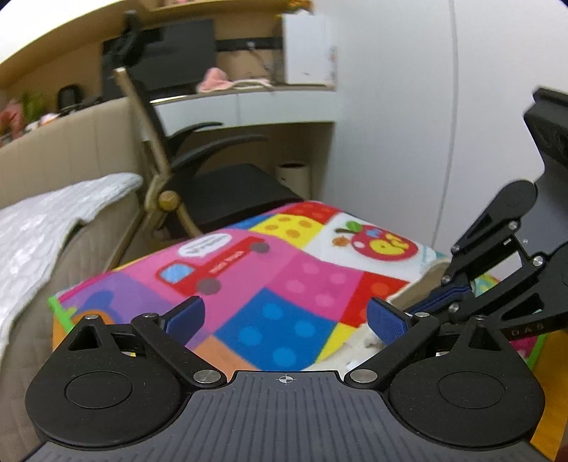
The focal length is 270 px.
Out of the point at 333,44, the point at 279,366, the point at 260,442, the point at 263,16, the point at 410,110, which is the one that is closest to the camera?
the point at 260,442

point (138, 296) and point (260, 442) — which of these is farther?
point (138, 296)

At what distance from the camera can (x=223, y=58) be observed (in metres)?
1.33

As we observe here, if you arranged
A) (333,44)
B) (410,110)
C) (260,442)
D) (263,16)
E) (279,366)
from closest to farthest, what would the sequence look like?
(260,442)
(279,366)
(410,110)
(333,44)
(263,16)

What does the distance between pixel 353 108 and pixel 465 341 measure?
109.1 centimetres

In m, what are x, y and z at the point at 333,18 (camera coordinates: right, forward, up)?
(0.225, 0.893, 0.976)

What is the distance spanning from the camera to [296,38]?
3.396 ft

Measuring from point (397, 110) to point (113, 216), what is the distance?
37.66 inches

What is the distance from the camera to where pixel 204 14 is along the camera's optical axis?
3.636 feet

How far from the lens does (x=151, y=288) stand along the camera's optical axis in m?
0.25

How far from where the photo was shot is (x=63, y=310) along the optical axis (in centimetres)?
20.6

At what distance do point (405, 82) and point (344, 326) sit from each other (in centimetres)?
72.4

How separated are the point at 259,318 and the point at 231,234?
162 millimetres

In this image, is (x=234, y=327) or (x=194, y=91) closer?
(x=234, y=327)

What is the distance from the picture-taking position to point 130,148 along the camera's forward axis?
3.084ft

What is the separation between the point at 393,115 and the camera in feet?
2.43

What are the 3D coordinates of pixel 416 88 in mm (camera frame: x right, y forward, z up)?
(371, 593, 406)

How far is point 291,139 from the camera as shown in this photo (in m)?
1.56

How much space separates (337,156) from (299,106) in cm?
30.5

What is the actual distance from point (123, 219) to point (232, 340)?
0.77 meters

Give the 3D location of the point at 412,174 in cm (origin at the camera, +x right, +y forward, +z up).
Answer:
(38.7, 72.0, 18.0)

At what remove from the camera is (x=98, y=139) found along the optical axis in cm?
87.1

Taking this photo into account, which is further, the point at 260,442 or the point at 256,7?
the point at 256,7
